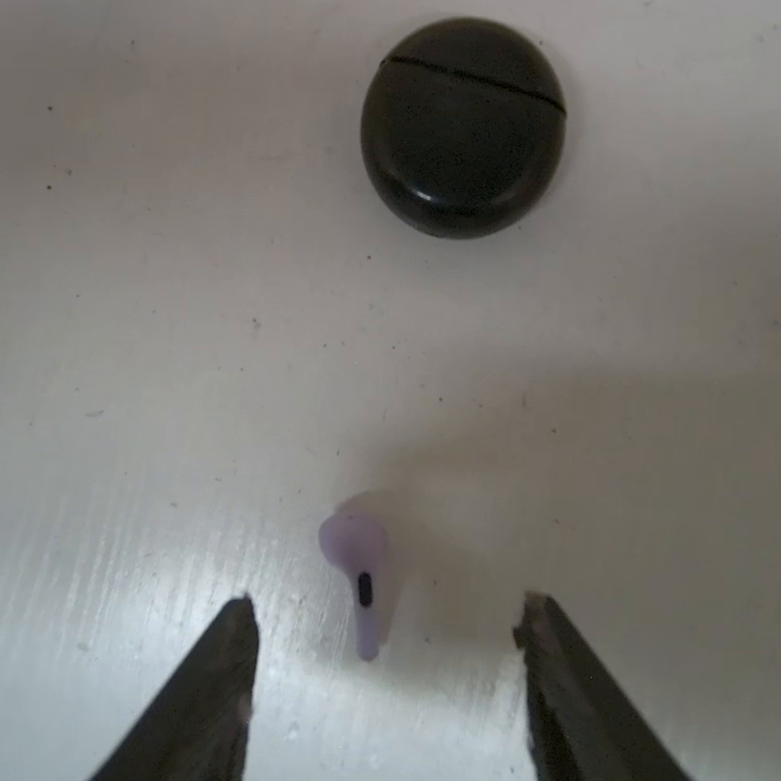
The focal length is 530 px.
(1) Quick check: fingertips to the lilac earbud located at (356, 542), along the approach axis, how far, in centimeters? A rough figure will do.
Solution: approx. 4 centimeters
